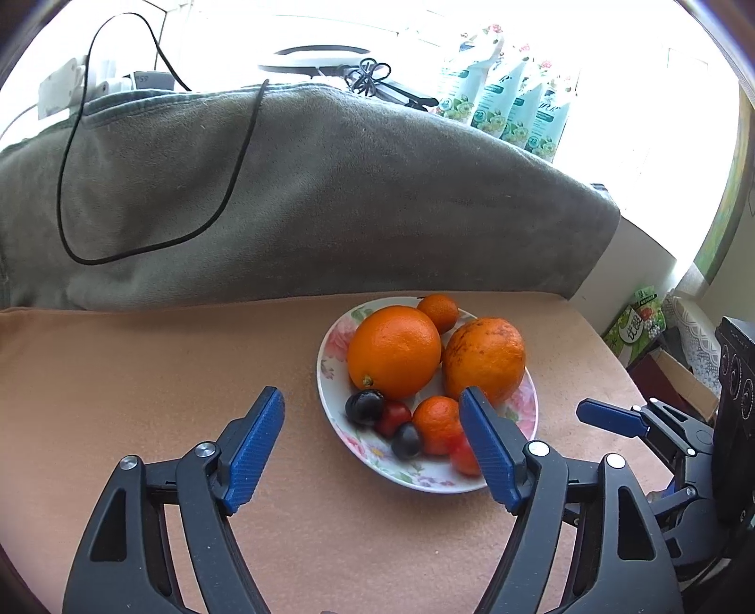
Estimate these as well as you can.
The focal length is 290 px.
Compared to 2 inches, is the dark fruit at [365, 405] wider? Return JSON. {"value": false}
